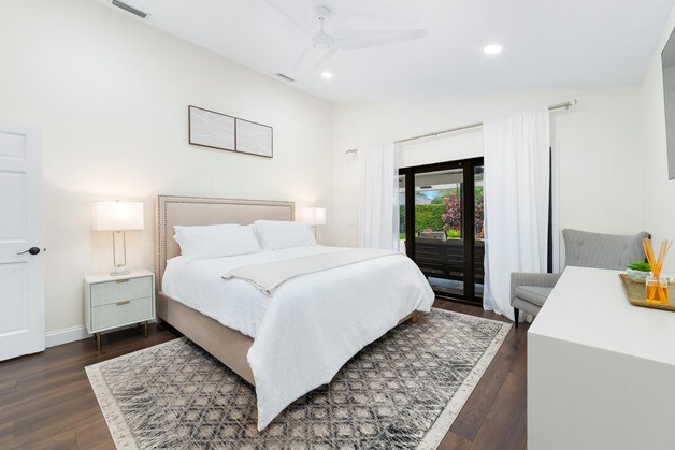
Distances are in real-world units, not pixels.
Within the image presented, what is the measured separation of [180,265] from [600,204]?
4316 millimetres

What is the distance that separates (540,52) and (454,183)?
1.81 metres

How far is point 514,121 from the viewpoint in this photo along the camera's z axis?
358cm

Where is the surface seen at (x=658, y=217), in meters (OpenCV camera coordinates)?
(2.59, -0.06, 2.47)

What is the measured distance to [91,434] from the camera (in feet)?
5.48

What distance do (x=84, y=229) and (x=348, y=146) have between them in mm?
3767

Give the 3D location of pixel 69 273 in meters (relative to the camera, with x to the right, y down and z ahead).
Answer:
(-2.49, 0.45, 2.86)

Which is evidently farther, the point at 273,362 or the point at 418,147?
the point at 418,147

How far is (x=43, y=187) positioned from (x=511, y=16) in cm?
410

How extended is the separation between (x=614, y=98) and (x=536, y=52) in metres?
1.17

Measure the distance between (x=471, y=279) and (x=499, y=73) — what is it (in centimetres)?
248

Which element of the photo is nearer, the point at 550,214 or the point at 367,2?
the point at 367,2

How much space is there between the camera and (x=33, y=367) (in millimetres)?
2393

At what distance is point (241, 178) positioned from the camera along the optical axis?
4149 mm

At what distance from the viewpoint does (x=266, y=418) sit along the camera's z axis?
5.46 feet

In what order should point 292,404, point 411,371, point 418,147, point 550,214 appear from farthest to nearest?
point 418,147, point 550,214, point 411,371, point 292,404

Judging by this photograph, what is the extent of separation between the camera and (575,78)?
307cm

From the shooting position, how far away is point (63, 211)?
2822mm

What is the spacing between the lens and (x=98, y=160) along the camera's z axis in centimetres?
300

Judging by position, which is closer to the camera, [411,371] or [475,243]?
[411,371]

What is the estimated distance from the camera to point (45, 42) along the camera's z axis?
271 centimetres

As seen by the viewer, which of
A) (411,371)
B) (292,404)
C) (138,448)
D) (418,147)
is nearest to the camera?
(138,448)

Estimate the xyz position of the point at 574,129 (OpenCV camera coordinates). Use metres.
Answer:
(2.57, -1.04, 3.32)
